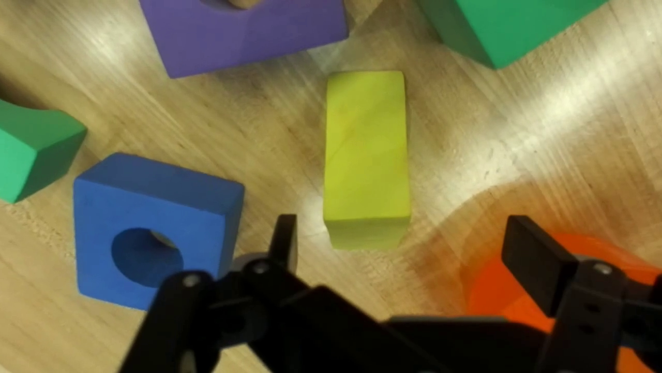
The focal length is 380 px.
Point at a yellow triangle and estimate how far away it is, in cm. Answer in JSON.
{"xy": [366, 150], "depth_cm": 17.0}
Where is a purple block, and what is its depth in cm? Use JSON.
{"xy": [243, 36], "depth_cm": 14.8}
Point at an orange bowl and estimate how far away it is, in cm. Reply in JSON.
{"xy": [501, 290], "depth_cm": 19.3}
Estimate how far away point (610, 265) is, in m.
0.115
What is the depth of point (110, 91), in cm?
20.3
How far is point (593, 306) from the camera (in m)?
0.091
